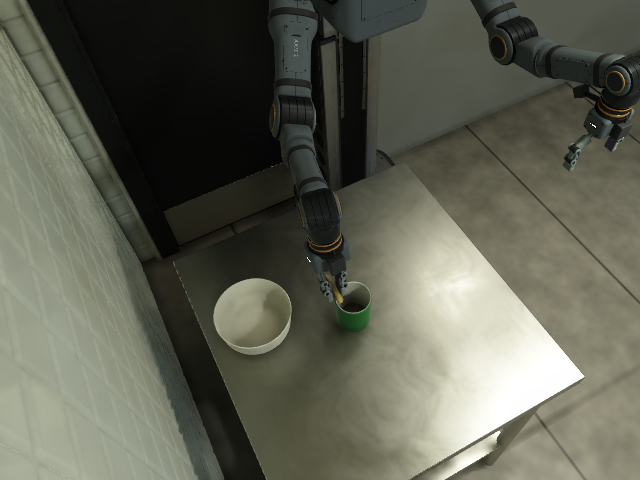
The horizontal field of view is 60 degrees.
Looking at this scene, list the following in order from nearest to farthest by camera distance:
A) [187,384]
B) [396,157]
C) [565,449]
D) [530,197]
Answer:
[565,449] → [187,384] → [530,197] → [396,157]

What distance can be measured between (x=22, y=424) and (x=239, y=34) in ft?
4.840

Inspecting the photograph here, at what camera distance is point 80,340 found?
2.592ft

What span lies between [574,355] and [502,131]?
1.118 meters

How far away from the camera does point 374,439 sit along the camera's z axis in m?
1.107

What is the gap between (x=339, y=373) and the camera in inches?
46.81

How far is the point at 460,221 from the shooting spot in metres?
2.329

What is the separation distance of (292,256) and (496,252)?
45.66 inches

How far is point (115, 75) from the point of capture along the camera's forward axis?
162.9 cm

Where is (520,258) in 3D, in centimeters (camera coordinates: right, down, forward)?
(79.3, 7.3, 221.0)

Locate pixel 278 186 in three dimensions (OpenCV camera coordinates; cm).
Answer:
(-17.3, -22.4, 233.5)

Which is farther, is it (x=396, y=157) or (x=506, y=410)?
(x=396, y=157)

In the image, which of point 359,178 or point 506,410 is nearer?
point 506,410

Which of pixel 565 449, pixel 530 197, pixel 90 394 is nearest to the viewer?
pixel 90 394

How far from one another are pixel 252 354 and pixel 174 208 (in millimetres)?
1092

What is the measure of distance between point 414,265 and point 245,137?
0.975 meters

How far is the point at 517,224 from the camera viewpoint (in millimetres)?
2304

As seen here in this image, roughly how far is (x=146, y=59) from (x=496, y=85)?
62.80 inches

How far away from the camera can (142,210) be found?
2046 mm

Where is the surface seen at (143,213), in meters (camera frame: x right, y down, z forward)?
(-0.651, -0.098, 2.060)

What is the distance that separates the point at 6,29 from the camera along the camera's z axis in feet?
4.600

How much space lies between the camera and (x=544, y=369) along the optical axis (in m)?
1.169

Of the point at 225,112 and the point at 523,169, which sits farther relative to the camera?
the point at 523,169
